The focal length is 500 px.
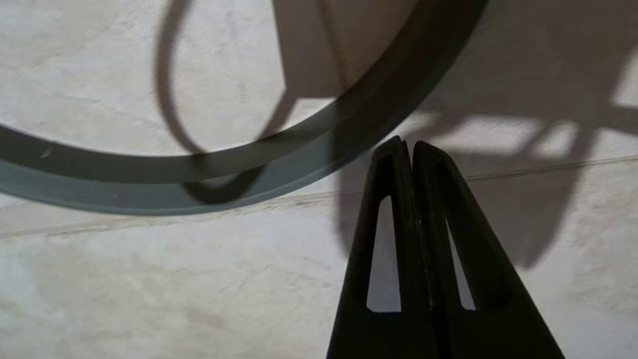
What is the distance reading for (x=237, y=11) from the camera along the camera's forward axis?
16.1 cm

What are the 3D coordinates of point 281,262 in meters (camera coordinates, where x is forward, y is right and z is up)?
(0.255, -0.018, -0.042)

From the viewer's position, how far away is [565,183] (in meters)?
0.199

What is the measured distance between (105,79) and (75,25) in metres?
0.021

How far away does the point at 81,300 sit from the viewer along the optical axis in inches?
11.58

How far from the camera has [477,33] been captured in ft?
0.514

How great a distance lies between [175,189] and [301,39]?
8.0 cm

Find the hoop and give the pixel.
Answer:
[110,178]

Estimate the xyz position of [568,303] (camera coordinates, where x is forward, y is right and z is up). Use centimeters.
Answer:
(26.1, 13.8, -6.8)

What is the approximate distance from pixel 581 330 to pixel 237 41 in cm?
25.4

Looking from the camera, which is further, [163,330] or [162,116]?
[163,330]

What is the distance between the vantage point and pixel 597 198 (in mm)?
204

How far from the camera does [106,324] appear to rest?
31.1 cm

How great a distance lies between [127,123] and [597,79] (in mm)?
173

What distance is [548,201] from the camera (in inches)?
8.15

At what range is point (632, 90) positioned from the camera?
0.164 meters

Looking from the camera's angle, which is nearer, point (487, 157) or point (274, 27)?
point (274, 27)

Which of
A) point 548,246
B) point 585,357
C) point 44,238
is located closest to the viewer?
point 548,246
